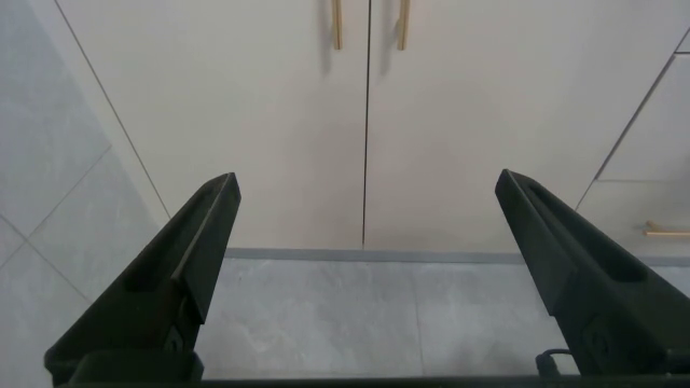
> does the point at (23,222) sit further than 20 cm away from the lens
yes
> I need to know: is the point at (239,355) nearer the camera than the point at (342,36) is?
no
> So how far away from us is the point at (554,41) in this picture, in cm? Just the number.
44.2
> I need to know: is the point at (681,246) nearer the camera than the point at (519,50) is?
no
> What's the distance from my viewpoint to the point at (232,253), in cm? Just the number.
86.4
